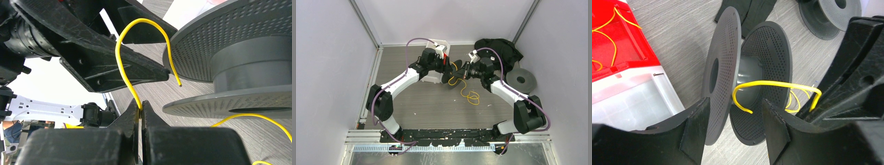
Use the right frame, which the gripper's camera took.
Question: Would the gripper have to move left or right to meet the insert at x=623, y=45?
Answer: Left

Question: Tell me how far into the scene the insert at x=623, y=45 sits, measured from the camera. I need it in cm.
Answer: 27.0 cm

